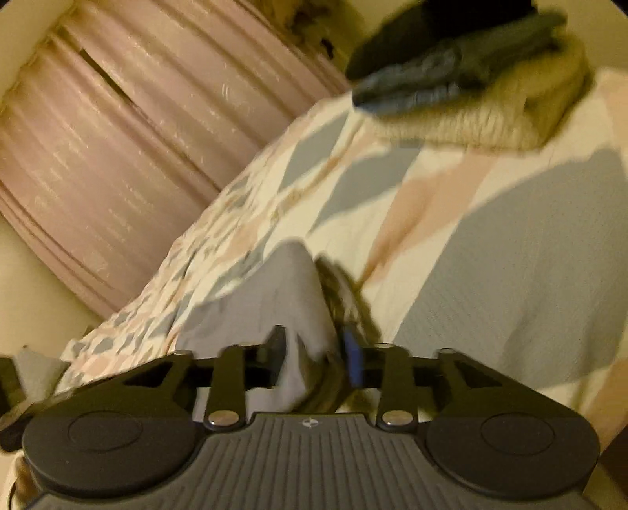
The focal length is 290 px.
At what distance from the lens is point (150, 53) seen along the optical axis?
136.6cm

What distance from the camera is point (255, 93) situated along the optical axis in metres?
1.68

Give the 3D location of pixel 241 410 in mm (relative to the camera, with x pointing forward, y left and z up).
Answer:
(61, 16, -33)

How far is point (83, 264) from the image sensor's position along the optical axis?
181.5 centimetres

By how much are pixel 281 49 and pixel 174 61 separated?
28.47 inches

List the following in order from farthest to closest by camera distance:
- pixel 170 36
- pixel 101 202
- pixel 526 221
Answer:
pixel 101 202 → pixel 170 36 → pixel 526 221

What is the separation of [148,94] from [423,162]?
1.99 m

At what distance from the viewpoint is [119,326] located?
1205mm

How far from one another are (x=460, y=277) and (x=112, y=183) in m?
2.21

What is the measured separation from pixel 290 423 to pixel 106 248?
2.36m

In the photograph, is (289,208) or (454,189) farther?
(289,208)

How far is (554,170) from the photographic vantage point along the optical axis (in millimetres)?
147

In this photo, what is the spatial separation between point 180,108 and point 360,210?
1.85 metres

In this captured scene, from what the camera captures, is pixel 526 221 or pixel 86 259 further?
pixel 86 259

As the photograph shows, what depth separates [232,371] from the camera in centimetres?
8.0

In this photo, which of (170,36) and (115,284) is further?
(115,284)

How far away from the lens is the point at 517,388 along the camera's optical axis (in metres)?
0.06

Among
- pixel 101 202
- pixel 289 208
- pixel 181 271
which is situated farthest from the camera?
pixel 101 202

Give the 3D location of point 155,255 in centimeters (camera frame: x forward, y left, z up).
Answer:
(196.2, 115.4, 8.9)

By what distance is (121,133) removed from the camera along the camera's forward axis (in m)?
1.55

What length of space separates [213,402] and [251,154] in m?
1.98

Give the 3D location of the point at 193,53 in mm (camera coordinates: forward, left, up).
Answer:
(1453, 783, 1419)

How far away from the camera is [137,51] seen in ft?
4.36
